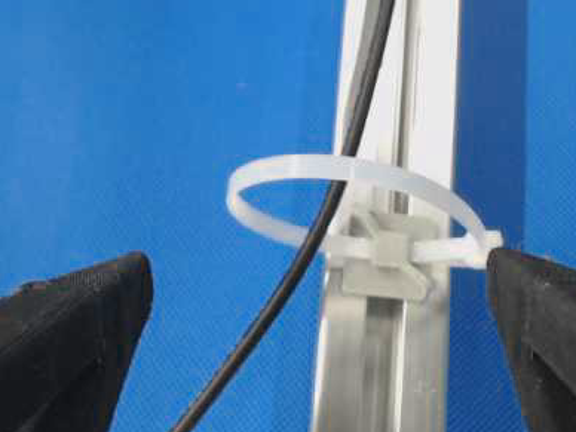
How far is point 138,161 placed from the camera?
0.266 meters

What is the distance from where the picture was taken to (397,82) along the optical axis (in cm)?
24.6

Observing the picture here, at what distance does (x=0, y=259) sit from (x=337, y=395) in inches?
3.95

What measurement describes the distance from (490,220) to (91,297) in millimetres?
150

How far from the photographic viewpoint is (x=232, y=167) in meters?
0.265

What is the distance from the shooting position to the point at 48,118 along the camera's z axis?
27.2 centimetres

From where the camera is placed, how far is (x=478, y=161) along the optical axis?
0.860 ft

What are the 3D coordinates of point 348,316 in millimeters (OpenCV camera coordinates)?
(14, 23, 217)

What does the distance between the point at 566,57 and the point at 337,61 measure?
65mm

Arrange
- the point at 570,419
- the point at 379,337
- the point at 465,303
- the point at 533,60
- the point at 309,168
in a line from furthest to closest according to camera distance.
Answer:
the point at 533,60
the point at 465,303
the point at 379,337
the point at 309,168
the point at 570,419

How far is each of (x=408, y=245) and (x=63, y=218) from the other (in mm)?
98

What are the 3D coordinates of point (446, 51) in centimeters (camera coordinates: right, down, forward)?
(4.0, -4.2, 24.4)

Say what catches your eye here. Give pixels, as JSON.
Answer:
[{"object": "wire", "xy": [354, 137]}]

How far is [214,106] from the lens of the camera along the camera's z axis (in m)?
0.272

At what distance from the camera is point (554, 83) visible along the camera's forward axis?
27.1cm

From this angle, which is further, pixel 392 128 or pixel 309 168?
pixel 392 128

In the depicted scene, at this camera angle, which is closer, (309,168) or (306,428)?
(309,168)

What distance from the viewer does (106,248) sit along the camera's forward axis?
10.07 inches
